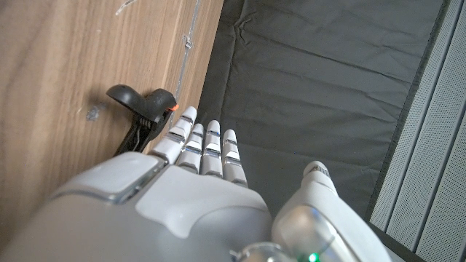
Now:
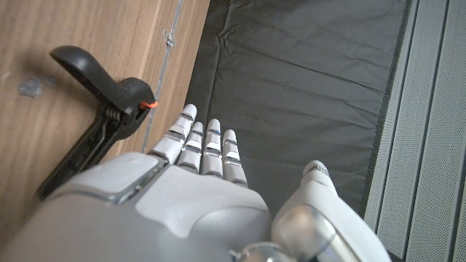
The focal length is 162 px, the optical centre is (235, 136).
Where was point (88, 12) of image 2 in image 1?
[126, 45]
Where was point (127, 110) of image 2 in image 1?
[155, 119]
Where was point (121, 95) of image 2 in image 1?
[151, 108]
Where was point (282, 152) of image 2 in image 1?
[294, 143]
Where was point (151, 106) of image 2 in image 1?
[173, 109]
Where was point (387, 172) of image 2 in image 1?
[408, 165]
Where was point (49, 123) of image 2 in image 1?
[103, 136]
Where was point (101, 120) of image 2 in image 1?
[136, 127]
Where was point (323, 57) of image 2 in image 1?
[345, 45]
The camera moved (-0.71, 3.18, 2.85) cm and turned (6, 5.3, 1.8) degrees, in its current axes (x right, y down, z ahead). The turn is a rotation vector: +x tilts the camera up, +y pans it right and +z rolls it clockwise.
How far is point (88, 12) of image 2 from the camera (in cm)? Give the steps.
In image 1: (126, 45)
Lens distortion: small, but non-square pixels can throw off triangulation
Estimated depth ≈ 14.1 cm
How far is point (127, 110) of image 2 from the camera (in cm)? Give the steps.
In image 1: (155, 119)
Lens distortion: small
With the camera's turn undone = (155, 119) rotated by (-6, -5.3, -1.8) degrees = (136, 138)
Shift in y = 138 − 110 = 28 px
Pixels from centre = 138 − 136 = 2 px
Depth = (focal length × move down − pixels from centre × move ahead) / shift = (162 × 3.18 − 2 × 2.85) / 28 = (515.16 − 5.7) / 28 = 509.46 / 28 = 18.2 cm
